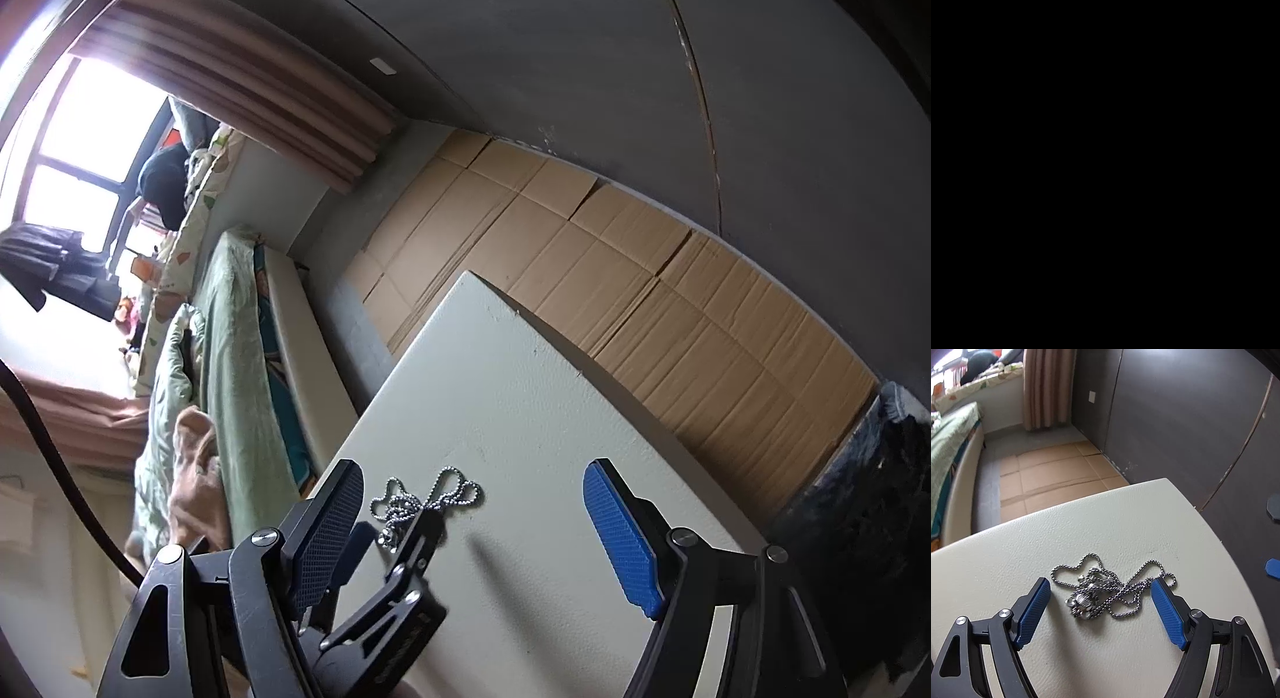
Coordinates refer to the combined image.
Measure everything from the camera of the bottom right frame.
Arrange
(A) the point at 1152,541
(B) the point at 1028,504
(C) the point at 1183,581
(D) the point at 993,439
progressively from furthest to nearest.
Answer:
(D) the point at 993,439 > (B) the point at 1028,504 > (A) the point at 1152,541 > (C) the point at 1183,581

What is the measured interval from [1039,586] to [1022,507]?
722 millimetres

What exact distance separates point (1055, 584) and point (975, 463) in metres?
1.016

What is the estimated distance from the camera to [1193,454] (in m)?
0.489

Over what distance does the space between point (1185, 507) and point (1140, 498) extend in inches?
2.36

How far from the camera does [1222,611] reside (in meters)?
0.115

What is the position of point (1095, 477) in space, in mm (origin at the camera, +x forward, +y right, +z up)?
(900, -56, 259)

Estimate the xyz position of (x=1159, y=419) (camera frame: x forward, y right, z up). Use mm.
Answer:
(555, 223, 431)

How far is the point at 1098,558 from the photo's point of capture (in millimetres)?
135

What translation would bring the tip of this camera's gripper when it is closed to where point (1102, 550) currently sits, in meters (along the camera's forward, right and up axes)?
(0.014, 0.002, 0.021)

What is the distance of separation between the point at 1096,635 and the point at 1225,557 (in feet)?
0.528

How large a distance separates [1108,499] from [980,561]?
0.144 meters

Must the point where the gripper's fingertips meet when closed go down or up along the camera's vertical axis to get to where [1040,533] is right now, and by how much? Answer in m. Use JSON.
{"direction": "up", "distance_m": 0.036}

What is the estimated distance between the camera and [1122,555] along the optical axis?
14.1 centimetres

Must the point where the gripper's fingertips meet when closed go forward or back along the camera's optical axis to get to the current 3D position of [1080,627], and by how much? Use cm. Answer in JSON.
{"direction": "back", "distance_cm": 2.7}

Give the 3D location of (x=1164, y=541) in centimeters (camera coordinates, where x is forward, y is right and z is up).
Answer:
(15.5, 5.7, -1.7)

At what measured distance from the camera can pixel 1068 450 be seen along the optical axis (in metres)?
1.059

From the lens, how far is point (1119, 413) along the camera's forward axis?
0.752 meters

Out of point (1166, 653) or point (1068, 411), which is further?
point (1068, 411)

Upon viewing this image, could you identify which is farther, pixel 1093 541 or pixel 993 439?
pixel 993 439

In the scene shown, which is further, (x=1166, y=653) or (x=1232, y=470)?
(x=1232, y=470)

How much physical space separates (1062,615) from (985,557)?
0.087 metres

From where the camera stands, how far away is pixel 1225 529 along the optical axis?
45.3cm

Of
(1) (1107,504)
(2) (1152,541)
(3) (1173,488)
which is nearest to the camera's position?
(2) (1152,541)

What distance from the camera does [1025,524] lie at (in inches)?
5.74

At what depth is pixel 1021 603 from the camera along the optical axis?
7.2 cm

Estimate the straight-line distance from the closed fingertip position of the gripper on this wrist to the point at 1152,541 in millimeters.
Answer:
62
